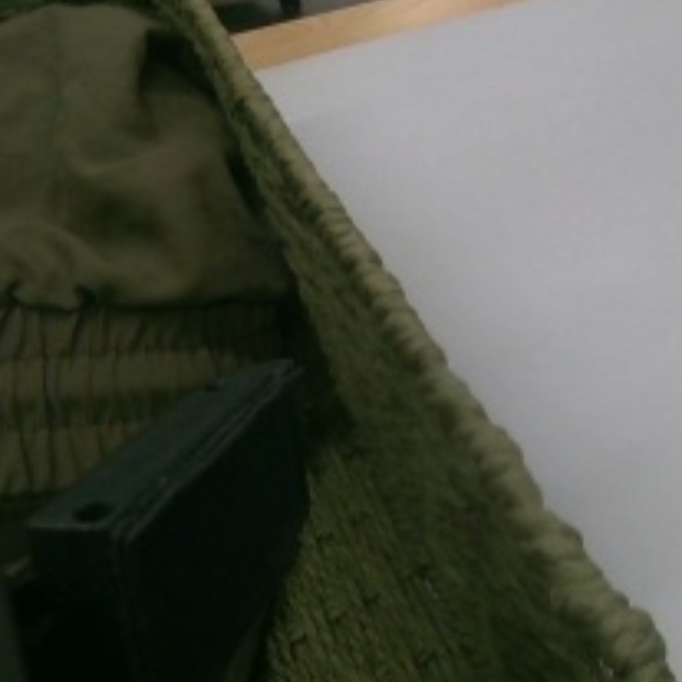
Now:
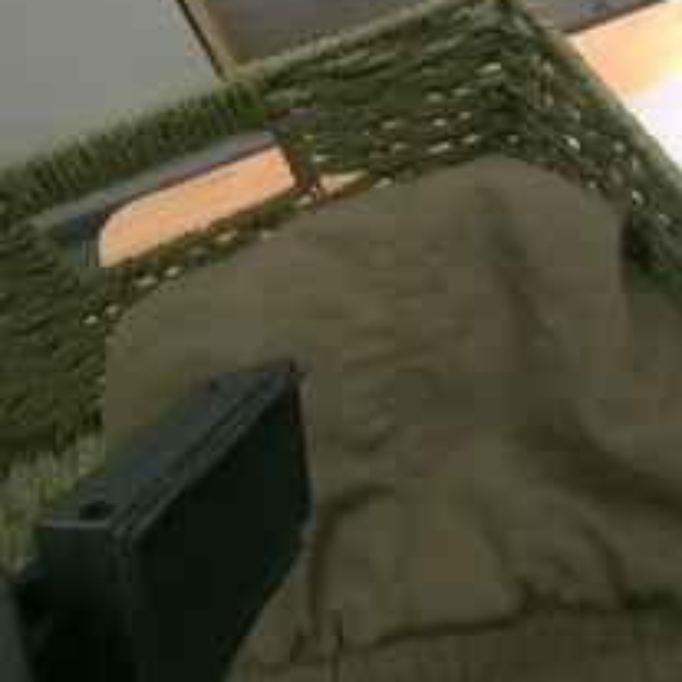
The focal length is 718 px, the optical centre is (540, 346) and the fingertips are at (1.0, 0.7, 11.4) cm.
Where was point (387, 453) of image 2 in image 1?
out of view
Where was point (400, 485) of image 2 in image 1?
out of view
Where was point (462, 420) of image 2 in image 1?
[2, 197]
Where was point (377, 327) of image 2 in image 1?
out of view
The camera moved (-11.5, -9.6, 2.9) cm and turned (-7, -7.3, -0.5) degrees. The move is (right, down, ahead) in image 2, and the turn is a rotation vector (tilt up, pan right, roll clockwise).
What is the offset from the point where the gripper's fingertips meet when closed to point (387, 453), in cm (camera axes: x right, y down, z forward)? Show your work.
In image 1: out of view, so can't triangulate
Depth ≈ 18.8 cm
Right of the camera = (x − centre x) × depth ÷ focal length = (387 − 540) × 18.8 ÷ 718 = -4.0 cm
Down from the camera = (y − centre y) × depth ÷ focal length = (453 − 346) × 18.8 ÷ 718 = 2.8 cm
From the fingertips = (right, down, depth) − fingertips = (-4.0, 2.8, 18.8) − (1.0, 0.7, 11.4) = (-5.0, 2.1, 7.4) cm
Between the fingers? no
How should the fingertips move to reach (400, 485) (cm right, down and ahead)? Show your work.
In image 1: out of view, so can't triangulate
Depth ≈ 18.4 cm
Right of the camera = (x − centre x) × depth ÷ focal length = (400 − 540) × 18.4 ÷ 718 = -3.6 cm
Down from the camera = (y − centre y) × depth ÷ focal length = (485 − 346) × 18.4 ÷ 718 = 3.6 cm
From the fingertips = (right, down, depth) − fingertips = (-3.6, 3.6, 18.4) − (1.0, 0.7, 11.4) = (-4.6, 2.9, 7.0) cm
Between the fingers? no
